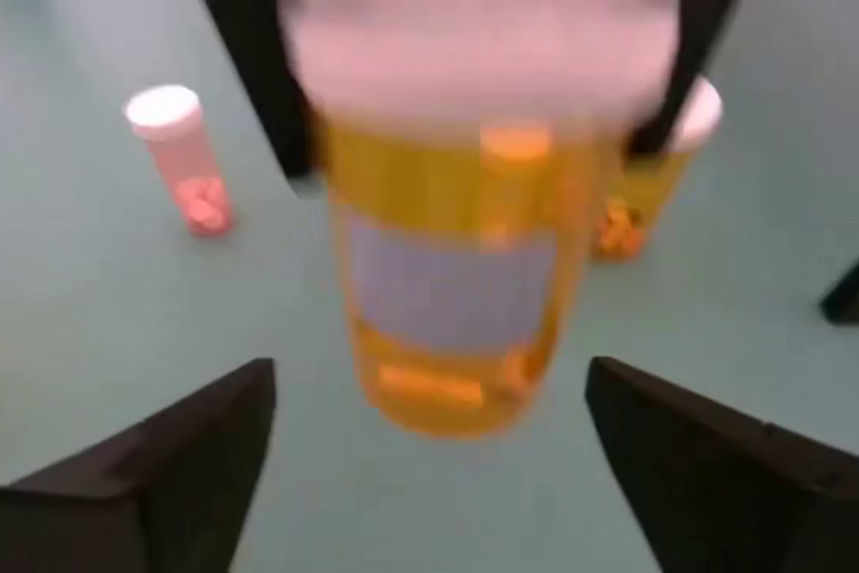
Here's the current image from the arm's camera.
Horizontally in the photo, is the path from the white cap near column 164, row 109 to the bottle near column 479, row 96 to the right or to the left? -> right
Toward the bottle: does the white cap near column 164, row 109 go closer to the camera or farther from the camera? -> closer
